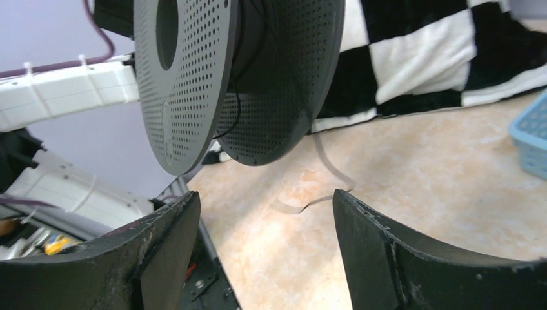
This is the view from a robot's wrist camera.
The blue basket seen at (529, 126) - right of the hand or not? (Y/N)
Y.
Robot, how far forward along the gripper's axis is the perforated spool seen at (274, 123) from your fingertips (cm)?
5.9 cm.
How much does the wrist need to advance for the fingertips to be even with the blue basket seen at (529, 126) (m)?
0.152 m from the fingertips.
